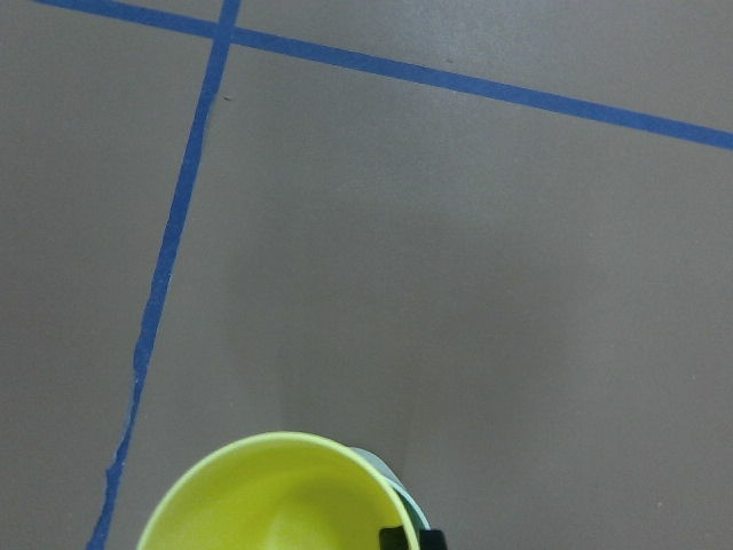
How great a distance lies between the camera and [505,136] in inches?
12.17

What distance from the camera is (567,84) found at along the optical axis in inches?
12.28

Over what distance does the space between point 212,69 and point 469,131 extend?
15.4 cm

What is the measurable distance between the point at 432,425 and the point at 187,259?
16.8cm

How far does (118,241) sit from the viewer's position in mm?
301

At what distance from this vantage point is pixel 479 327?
0.991ft

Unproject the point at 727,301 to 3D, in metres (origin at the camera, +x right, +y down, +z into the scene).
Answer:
(0.210, 0.017, 0.306)

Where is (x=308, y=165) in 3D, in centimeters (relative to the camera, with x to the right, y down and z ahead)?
(-3.4, -6.2, 30.6)

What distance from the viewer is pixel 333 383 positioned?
11.74 inches

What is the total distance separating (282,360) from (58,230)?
147 millimetres

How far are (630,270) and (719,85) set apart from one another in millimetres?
125

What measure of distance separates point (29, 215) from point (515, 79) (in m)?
0.293

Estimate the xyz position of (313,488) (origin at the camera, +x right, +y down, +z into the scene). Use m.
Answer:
(-0.021, 0.085, 0.209)

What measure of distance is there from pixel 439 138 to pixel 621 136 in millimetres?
108

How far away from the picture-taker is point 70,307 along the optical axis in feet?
0.978

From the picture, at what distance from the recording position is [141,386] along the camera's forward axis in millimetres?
296

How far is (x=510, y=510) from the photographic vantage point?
0.970 feet

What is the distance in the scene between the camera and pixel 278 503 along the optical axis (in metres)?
0.207
